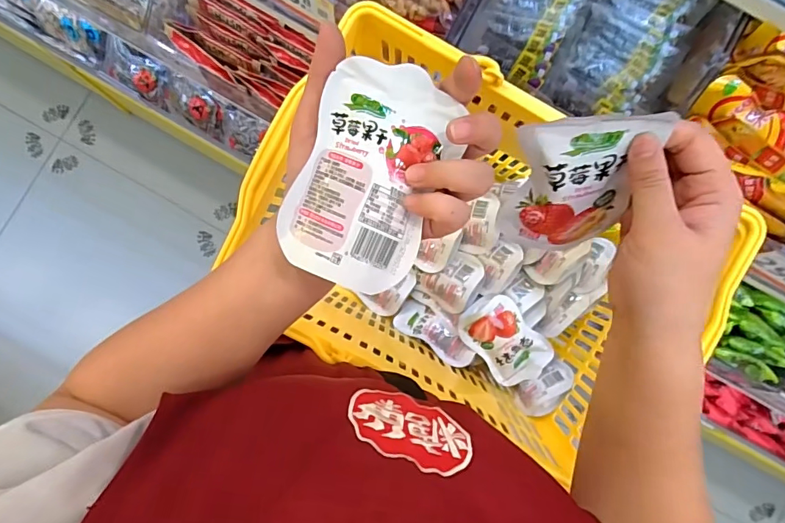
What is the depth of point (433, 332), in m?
0.619
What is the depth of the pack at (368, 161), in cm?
27.1
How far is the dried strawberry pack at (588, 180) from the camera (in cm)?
30.2
